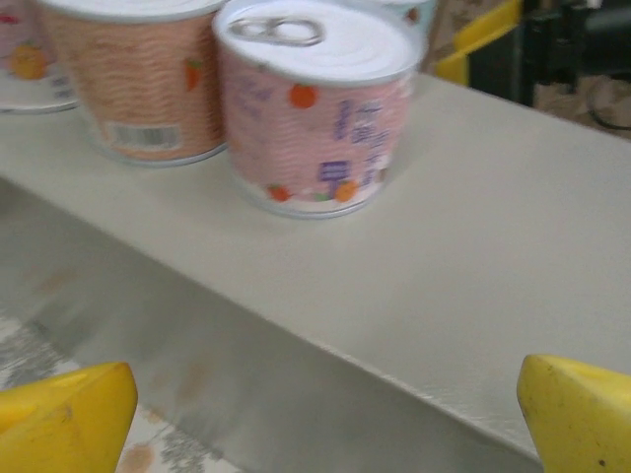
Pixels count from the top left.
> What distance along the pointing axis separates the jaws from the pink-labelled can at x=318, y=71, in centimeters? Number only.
6.2
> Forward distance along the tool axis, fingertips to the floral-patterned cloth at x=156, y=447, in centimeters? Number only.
19.3
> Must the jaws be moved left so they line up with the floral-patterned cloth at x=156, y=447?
Yes.
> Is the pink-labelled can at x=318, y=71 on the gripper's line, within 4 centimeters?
No.
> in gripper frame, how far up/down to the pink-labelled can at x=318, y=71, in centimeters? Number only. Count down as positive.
-6.6
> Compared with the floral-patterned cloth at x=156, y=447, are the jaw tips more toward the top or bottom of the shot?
Top.
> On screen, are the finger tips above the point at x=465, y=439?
Yes.
